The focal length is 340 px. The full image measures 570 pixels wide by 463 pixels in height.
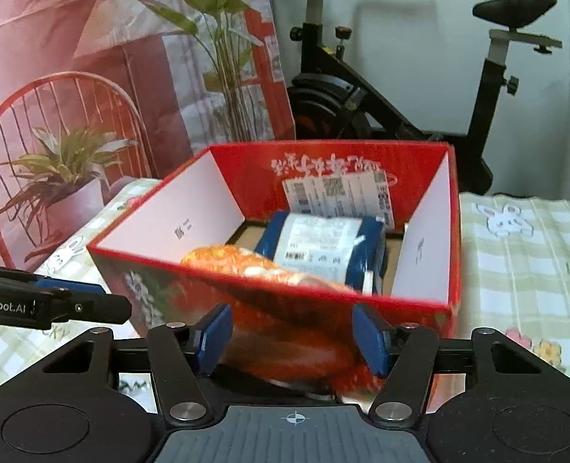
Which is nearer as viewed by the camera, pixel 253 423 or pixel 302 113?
pixel 253 423

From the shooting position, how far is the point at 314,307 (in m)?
0.204

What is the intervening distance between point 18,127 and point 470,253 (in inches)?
30.90

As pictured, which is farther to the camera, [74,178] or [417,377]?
[74,178]

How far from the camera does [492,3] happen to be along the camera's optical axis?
2.023ft

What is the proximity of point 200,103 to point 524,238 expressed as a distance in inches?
31.16

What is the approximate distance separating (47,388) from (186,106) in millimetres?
866

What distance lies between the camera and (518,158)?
104.8 centimetres

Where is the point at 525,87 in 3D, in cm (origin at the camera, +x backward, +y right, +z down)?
(-90.1, 81.0, -48.5)

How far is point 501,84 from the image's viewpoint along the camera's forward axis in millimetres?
740

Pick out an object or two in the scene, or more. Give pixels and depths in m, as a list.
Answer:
- exercise bike [367,98]: 1.036 m
- table [565,274]: 0.305 m
- white label [322,245]: 0.380 m
- red strawberry-print box [153,274]: 0.259 m
- printed red backdrop [50,63]: 0.522 m

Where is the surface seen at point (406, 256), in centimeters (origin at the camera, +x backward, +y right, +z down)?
(-33.1, 12.0, 2.5)

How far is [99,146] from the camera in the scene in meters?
0.671

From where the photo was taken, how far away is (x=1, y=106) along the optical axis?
1.535ft

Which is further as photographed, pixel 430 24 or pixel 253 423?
pixel 430 24

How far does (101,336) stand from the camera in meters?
0.083

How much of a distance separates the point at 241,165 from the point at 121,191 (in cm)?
41.5

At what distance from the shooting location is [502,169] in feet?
3.638
